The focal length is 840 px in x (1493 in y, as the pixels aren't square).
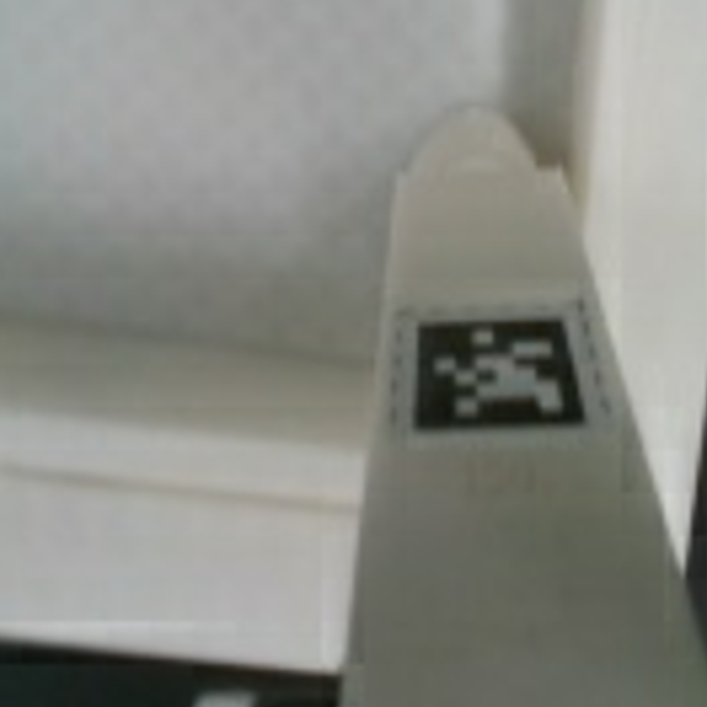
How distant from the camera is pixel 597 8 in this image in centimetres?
15.4

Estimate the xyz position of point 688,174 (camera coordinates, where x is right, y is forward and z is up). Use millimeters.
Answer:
(62, 151, 19)

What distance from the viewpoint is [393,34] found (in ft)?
0.582

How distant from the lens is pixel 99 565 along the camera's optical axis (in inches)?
7.03

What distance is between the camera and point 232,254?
19.1 cm

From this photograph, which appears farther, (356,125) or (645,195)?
(356,125)

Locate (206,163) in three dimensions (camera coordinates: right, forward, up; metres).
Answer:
(-0.031, 0.187, 0.023)

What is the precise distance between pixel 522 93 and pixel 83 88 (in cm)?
9.2

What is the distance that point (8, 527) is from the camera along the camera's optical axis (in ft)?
0.585

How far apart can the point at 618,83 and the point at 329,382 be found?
7.3 cm

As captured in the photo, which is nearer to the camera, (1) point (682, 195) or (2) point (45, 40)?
(1) point (682, 195)

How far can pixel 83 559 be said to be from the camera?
0.586 ft

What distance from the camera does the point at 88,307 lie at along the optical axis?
0.196m

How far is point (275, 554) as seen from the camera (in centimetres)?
17.6

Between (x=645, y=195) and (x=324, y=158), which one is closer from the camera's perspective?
(x=645, y=195)

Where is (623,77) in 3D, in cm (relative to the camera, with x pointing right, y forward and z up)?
(4.9, 14.9, 2.8)

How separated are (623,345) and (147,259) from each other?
0.338ft

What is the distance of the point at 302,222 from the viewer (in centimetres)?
18.8

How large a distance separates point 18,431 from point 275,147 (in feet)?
0.194

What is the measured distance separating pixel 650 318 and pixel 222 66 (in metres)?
0.093

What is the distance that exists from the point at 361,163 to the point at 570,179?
4.5cm
